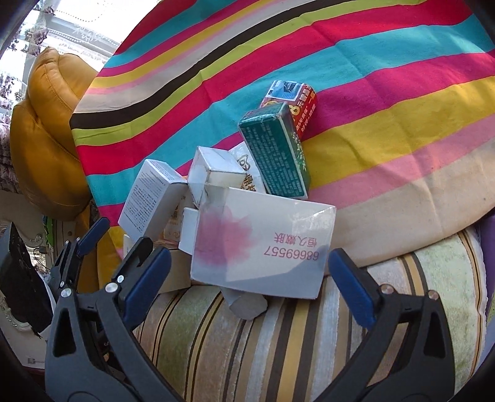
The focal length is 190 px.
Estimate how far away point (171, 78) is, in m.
0.32
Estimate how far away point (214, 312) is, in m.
0.15
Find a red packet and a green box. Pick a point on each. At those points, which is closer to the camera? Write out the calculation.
Red packet: pixel (299, 95), depth ~ 13.8 cm
Green box: pixel (267, 129), depth ~ 10.9 cm
Comparison: 10.9 < 13.8
Closer: green box
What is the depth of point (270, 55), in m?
0.20
